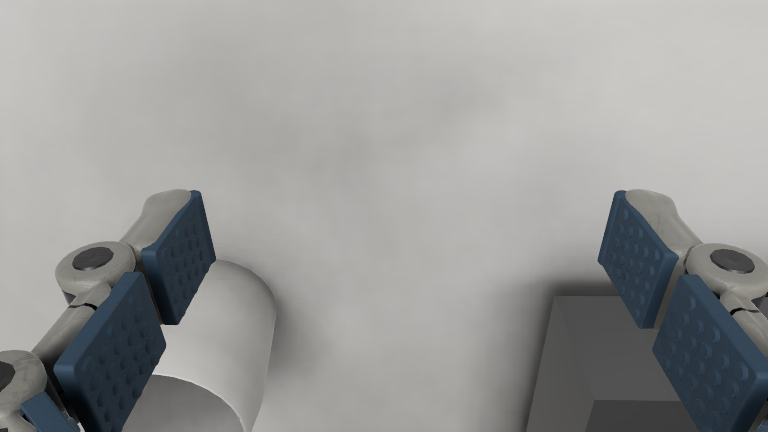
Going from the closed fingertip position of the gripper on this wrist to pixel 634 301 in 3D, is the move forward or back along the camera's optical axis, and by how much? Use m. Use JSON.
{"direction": "back", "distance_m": 0.018}

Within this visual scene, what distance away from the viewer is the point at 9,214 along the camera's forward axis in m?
0.249

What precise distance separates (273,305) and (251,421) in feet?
0.212

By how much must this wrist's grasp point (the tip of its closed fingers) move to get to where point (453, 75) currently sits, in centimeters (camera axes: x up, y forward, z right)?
(5.9, 6.8, 2.2)

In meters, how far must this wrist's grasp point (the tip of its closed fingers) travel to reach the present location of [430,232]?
0.110

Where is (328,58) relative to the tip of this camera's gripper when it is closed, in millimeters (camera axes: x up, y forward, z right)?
(65, 66, -28)

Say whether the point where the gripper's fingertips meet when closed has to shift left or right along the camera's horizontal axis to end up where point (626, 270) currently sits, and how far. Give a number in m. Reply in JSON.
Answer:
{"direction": "right", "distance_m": 0.053}

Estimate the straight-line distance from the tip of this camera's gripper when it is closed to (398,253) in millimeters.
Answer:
117

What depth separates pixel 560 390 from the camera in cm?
23.9

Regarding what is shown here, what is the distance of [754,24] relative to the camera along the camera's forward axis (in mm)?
195

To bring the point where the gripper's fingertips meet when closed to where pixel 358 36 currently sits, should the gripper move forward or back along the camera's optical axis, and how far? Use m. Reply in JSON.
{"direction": "forward", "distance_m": 0.061}

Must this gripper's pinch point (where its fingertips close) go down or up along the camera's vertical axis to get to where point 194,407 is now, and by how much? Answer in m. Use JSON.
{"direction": "down", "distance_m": 0.093}

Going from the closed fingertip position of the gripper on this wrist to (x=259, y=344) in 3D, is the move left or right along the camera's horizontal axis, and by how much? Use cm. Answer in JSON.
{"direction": "left", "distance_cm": 6.3}

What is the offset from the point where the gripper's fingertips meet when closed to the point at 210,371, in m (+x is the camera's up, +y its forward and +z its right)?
(-0.059, 0.064, -0.074)

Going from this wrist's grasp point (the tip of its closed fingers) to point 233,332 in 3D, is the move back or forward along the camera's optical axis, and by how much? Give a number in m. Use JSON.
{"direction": "forward", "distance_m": 0.084}

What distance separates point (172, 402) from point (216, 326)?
67mm

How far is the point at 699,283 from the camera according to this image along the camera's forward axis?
10.0 cm

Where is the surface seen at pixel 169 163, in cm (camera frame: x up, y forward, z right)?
(2.4, 23.2, -9.7)

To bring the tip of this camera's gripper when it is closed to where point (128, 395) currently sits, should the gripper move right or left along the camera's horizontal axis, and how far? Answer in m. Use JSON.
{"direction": "left", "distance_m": 0.055}

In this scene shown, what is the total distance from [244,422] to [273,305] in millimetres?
70
